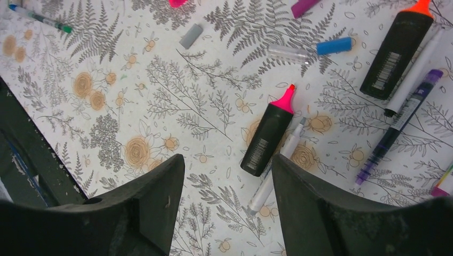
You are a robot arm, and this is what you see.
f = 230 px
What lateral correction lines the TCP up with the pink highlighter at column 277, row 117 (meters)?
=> 0.048 m right.
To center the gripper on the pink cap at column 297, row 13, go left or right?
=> Right, no doubt.
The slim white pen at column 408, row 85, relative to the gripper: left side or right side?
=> My answer: right.
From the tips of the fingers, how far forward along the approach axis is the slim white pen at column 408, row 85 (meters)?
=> About 0.074 m, forward only.
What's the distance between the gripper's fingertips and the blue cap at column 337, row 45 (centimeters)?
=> Looks like 16.0 cm.
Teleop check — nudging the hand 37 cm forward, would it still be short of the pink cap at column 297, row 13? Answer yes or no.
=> no
